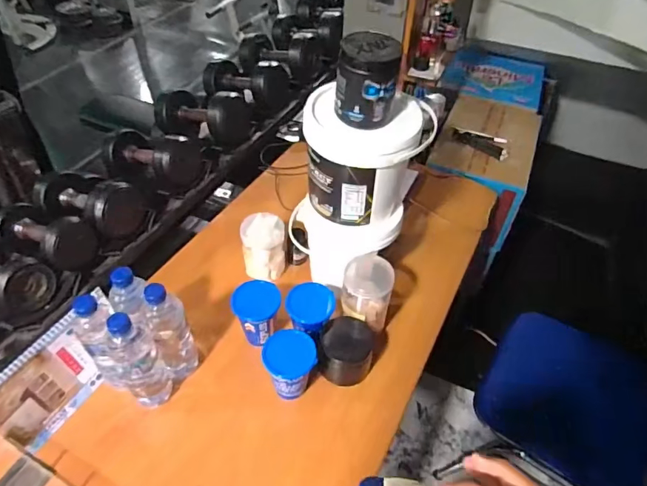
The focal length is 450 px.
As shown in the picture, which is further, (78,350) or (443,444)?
(443,444)

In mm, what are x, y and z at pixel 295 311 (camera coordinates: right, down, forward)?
(-51, 126, 826)

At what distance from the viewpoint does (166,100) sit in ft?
4.27

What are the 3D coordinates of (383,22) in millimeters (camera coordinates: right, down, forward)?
(155, -573, 1170)

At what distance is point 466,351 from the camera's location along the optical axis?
5.578 ft

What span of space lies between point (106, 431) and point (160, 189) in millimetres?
581

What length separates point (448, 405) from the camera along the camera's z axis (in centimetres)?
169.7

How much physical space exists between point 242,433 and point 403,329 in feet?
1.22

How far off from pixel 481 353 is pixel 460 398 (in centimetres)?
18.9

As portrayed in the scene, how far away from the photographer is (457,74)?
1791 mm

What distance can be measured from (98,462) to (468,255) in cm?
86.8

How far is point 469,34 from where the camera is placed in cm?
171.6

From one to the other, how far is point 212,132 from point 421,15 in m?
0.65

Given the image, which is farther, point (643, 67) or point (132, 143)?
point (643, 67)

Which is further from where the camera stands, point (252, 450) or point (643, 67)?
point (643, 67)

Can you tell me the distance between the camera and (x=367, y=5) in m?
1.17

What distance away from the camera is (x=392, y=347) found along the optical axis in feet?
2.96

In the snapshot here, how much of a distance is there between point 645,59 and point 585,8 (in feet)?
0.81

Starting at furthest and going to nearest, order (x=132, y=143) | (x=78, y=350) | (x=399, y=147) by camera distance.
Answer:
(x=132, y=143), (x=78, y=350), (x=399, y=147)

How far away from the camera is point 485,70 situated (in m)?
1.83

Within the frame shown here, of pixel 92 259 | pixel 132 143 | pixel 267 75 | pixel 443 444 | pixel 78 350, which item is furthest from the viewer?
pixel 443 444

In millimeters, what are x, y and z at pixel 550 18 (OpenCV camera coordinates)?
(769, -759, 1525)

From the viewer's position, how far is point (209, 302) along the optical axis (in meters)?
0.96
